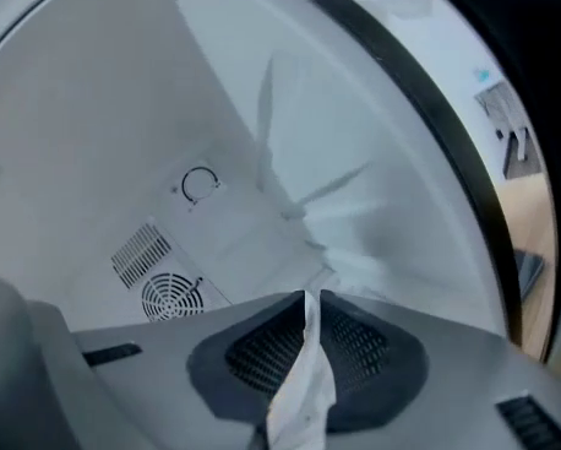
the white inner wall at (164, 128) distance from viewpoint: 6.0 inches.
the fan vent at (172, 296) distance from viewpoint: 8.5 inches.
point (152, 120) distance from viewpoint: 5.3 inches.
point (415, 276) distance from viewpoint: 2.8 inches.
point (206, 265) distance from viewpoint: 8.8 inches.
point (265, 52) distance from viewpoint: 1.7 inches.
